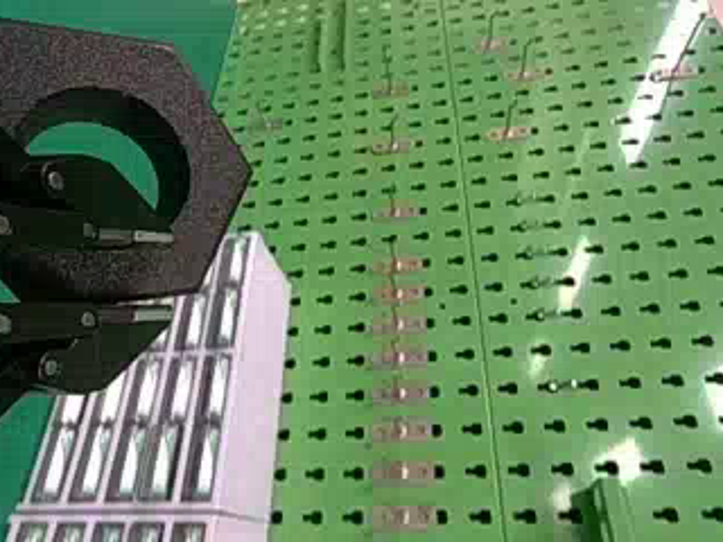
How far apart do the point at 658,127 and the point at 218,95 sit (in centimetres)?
84.5

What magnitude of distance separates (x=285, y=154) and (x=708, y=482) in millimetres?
792

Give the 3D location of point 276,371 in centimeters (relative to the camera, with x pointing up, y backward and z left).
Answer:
(-13.7, -66.3, 11.5)

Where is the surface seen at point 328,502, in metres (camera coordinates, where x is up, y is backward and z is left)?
(-0.282, -0.590, 0.040)

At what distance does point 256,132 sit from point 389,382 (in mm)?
577

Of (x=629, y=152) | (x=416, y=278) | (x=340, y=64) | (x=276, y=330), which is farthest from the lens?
(x=340, y=64)

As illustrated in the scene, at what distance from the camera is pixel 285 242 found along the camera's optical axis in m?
0.807

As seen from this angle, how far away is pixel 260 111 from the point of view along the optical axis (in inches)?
38.59

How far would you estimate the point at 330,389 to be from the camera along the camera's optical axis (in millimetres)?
664

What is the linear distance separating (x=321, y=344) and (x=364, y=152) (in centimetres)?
37.9

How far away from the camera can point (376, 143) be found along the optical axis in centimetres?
88.6

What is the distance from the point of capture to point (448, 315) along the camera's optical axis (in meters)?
0.689

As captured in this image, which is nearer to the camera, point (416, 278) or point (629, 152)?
point (416, 278)

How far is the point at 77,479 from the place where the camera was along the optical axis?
504mm

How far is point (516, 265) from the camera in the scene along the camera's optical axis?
2.328ft

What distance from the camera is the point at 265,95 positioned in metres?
1.015

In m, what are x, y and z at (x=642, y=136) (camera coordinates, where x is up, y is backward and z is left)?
(0.219, -0.787, -0.459)

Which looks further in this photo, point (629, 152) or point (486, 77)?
point (486, 77)

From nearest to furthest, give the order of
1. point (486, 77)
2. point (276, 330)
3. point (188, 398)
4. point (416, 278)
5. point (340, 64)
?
point (188, 398), point (276, 330), point (416, 278), point (486, 77), point (340, 64)

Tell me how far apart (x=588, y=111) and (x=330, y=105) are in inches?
18.60

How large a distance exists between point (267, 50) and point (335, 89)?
23.3cm

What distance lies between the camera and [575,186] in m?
0.762

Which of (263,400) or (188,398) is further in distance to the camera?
(263,400)
